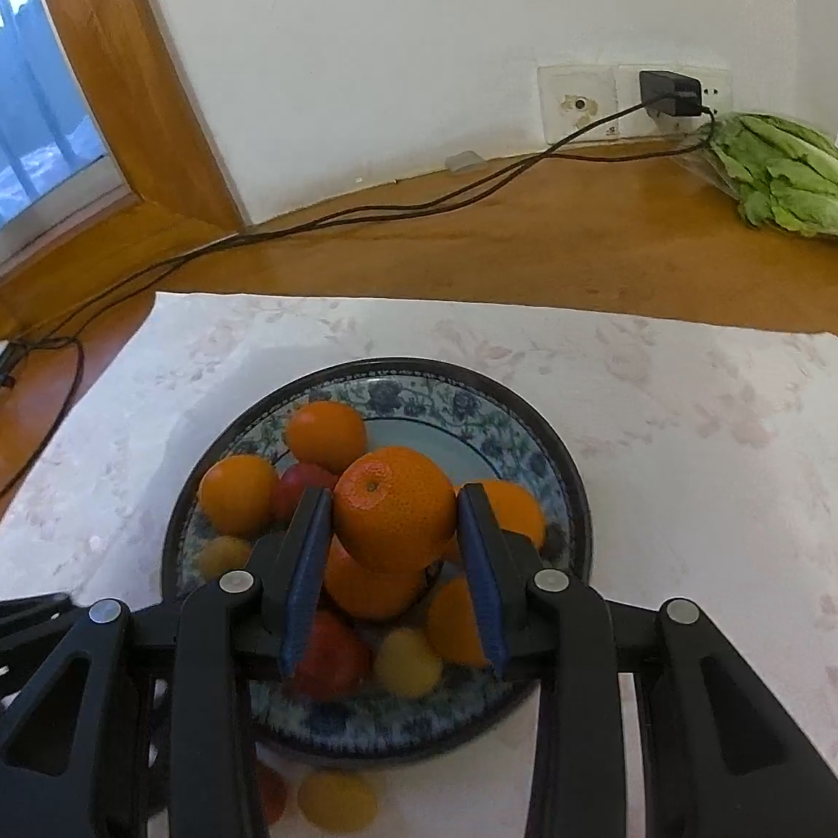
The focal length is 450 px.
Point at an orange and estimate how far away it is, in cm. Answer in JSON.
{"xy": [394, 505], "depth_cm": 10.9}
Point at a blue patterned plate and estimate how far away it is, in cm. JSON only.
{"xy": [478, 430], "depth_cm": 19.1}
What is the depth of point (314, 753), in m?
0.109
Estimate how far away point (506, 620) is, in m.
0.070
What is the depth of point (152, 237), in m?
0.415
